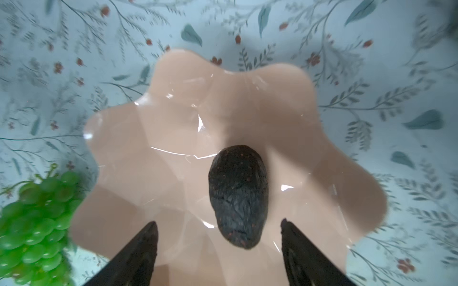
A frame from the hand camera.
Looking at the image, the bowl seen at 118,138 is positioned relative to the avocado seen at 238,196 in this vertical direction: up.
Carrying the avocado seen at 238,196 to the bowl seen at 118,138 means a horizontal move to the left in the frame.
